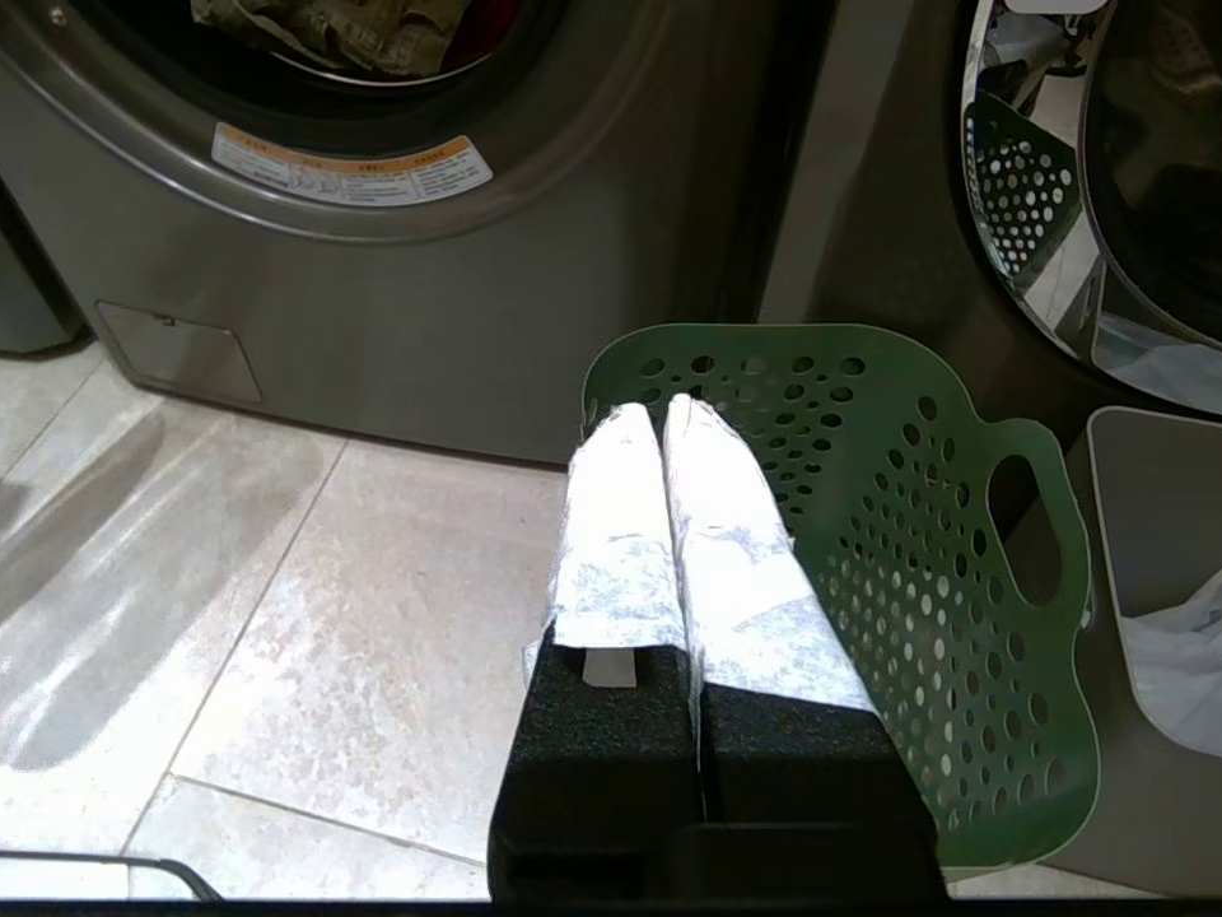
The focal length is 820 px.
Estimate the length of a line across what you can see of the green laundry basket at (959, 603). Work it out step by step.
Actual span ≈ 37.4 cm
Edge pixels: (732, 326), (1098, 773)
Span in the image = √((1098 − 732)² + (773 − 326)²) = 578 px
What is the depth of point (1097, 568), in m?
0.542
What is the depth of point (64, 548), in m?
0.865
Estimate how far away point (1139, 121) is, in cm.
46.2
